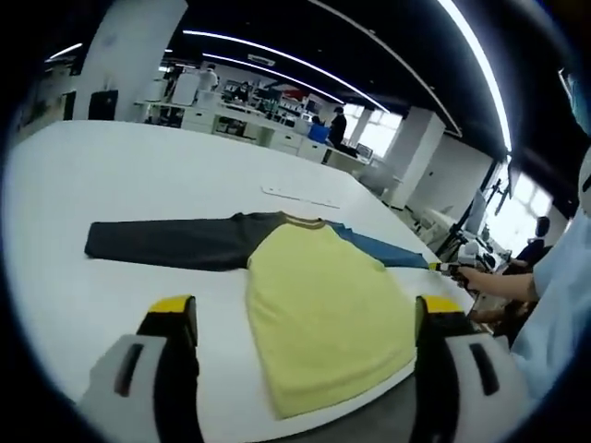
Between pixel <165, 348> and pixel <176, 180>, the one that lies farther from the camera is pixel <176, 180>.
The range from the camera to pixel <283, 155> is 43.0 in.
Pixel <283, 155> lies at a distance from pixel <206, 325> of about 40.2 in.
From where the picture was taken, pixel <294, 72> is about 207.3 in away.
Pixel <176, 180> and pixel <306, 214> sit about 15.2 in from each other.
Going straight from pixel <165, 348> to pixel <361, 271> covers 16.9 in.
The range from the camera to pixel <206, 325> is 7.7 in.
